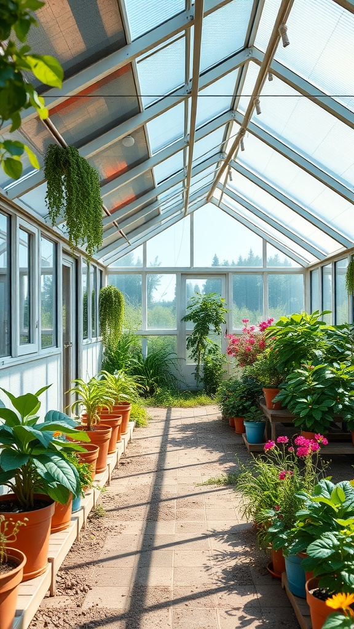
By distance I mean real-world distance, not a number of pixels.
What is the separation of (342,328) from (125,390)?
2.58m

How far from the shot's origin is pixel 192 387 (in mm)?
9883

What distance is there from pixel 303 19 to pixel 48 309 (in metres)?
3.45

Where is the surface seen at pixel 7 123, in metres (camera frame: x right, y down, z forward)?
(-0.92, -1.04, 2.78)

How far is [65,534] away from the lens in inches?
118

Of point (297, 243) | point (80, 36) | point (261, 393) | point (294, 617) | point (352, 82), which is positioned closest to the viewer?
point (294, 617)

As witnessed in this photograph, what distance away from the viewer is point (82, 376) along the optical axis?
688cm

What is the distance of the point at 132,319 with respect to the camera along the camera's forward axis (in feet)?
32.6

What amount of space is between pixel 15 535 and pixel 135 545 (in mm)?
1148

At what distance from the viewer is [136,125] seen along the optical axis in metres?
4.27

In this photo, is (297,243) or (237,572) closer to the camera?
(237,572)

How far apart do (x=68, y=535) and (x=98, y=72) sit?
282cm

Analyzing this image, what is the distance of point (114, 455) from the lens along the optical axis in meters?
4.93

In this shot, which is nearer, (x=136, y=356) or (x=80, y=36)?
(x=80, y=36)

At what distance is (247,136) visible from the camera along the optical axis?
6.27 m

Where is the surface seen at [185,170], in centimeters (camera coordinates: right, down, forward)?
(11, -194, 688)

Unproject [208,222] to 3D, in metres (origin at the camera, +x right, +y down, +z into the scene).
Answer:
(0.62, -1.81, 10.04)

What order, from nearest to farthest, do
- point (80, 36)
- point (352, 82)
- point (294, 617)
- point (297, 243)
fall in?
point (294, 617) → point (80, 36) → point (352, 82) → point (297, 243)

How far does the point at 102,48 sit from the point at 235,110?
10.0 ft

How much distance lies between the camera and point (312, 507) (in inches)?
88.7

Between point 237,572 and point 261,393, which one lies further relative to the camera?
point 261,393

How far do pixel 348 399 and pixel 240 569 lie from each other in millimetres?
2164

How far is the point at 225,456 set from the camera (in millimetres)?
5496
